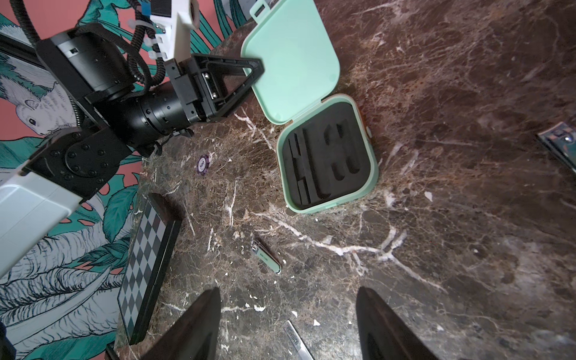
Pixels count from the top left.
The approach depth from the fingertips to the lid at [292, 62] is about 7.7 inches.
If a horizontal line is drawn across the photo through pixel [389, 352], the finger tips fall above it.
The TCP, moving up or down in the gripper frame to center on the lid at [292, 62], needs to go 4.0 inches up.
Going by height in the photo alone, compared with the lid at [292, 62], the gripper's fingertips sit lower.
